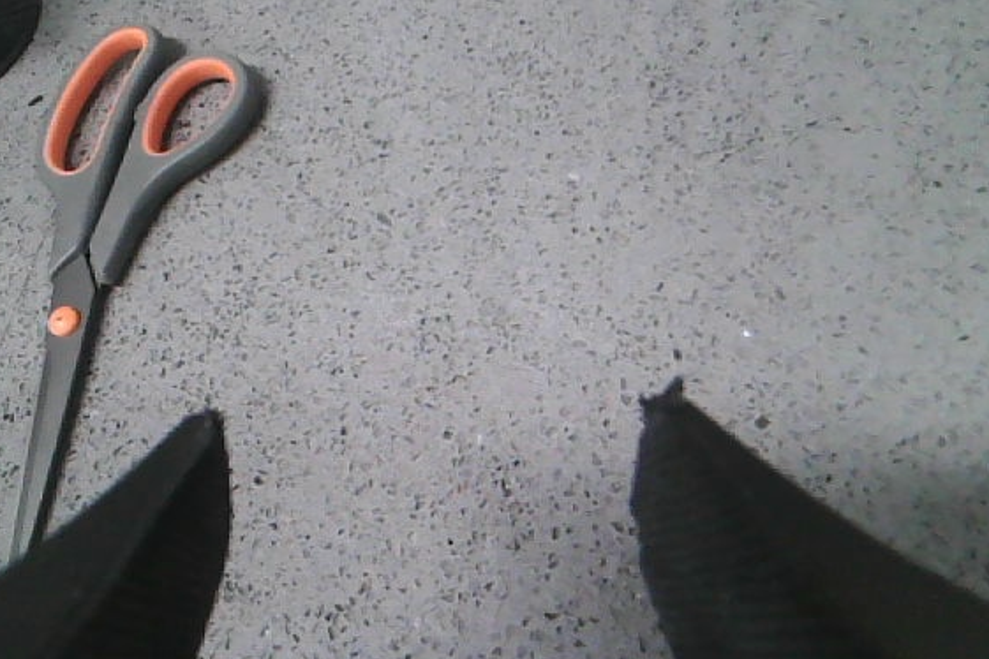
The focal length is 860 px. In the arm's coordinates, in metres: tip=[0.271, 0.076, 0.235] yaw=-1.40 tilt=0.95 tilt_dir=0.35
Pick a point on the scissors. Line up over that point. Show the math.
Scissors: pixel (110, 198)
Going straight down, the gripper lands at: (559, 608)
Offset right in the image ≈ -0.137 m
Offset up in the image ≈ 0.136 m
Image right, in the arm's axes = (cos(yaw), sin(yaw)) = (cos(-1.40), sin(-1.40)) = (0.170, -0.985)
Image up, in the arm's axes = (-sin(yaw), cos(yaw)) = (0.985, 0.170)
Move = offset right × image right + offset up × image up = -0.137 × (0.170, -0.985) + 0.136 × (0.985, 0.170) = (0.111, 0.158) m
Goal = tip + move = (0.271, 0.076) + (0.111, 0.158) = (0.382, 0.234) m
Distance to move = √(0.111² + 0.158²) = 0.193 m
Lined up already (within 0.02 m)? 0.193 ≥ 0.02, so no
